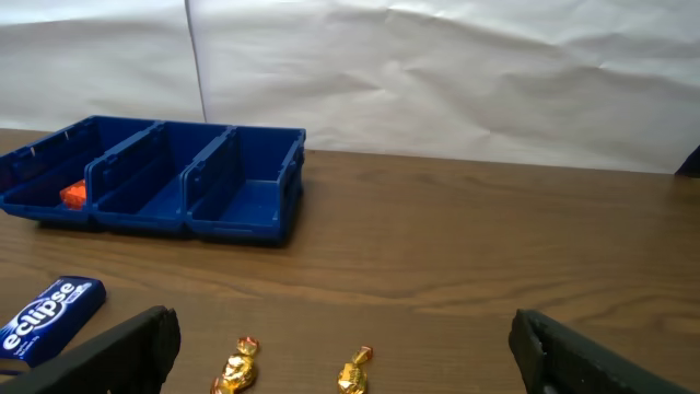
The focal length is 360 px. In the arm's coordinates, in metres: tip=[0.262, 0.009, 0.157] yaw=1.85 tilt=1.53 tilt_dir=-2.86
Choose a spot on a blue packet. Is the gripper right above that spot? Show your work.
Blue packet: at (37, 333)
Where the gripper would land: below the picture
Offset right in the picture ≈ -0.216 m
Offset up in the picture ≈ 0.094 m
Picture right, in the arm's axes = (cos(yaw), sin(yaw)) = (cos(1.85), sin(1.85)) = (-0.276, 0.961)
Picture up, in the arm's axes = (-sin(yaw), cos(yaw)) = (-0.961, -0.276)
Move = offset right · picture right + offset up · picture up = -0.216 · (-0.276, 0.961) + 0.094 · (-0.961, -0.276) = (-0.031, -0.234) m
Target = tip + move = (0.262, 0.009) + (-0.031, -0.234) = (0.231, -0.225) m
Distance to move = √((-0.031)² + (-0.234)²) = 0.236 m
Lined up (within 0.02 m)? 0.236 ≥ 0.02, so no
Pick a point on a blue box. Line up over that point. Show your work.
Blue box: at (220, 193)
Where the gripper would land: below the picture
Offset right in the picture ≈ -0.152 m
Offset up in the picture ≈ 0.296 m
Picture right, in the arm's axes = (cos(yaw), sin(yaw)) = (cos(1.85), sin(1.85)) = (-0.276, 0.961)
Picture up, in the arm's axes = (-sin(yaw), cos(yaw)) = (-0.961, -0.276)
Move = offset right · picture right + offset up · picture up = -0.152 · (-0.276, 0.961) + 0.296 · (-0.961, -0.276) = (-0.243, -0.228) m
Target = tip + move = (0.262, 0.009) + (-0.243, -0.228) = (0.019, -0.219) m
Distance to move = √((-0.243)² + (-0.228)²) = 0.333 m
Lined up to begin with (within 0.02 m)? 0.333 ≥ 0.02, so no
